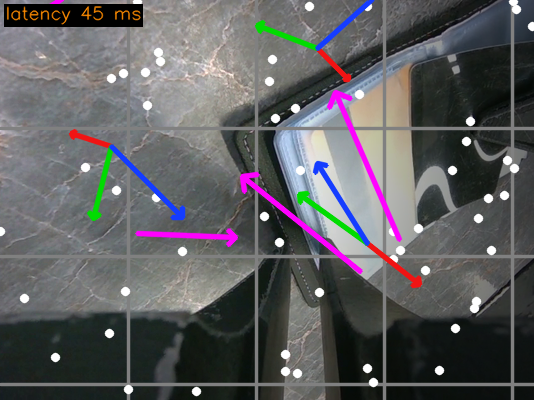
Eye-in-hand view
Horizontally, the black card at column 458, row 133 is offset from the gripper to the right.
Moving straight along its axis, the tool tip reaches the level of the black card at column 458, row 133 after 4.9 cm.
